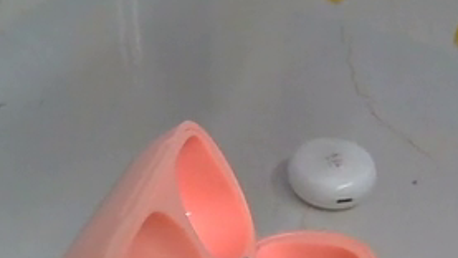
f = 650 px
Let's figure out how wide the small white disc is. Give it in metres. A rough figure will do.
Around 0.05m.
Looking at this photo, what's the depth of the small white disc (metres)? A rough figure will do.
Around 0.35m.
